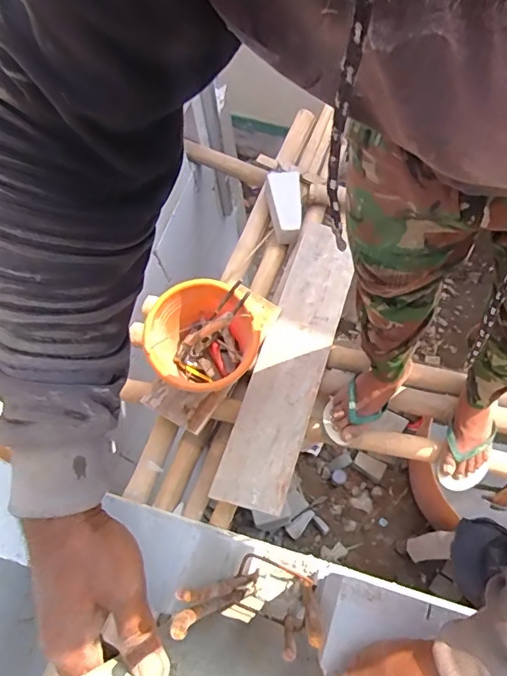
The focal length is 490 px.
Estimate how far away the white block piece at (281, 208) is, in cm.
148.4
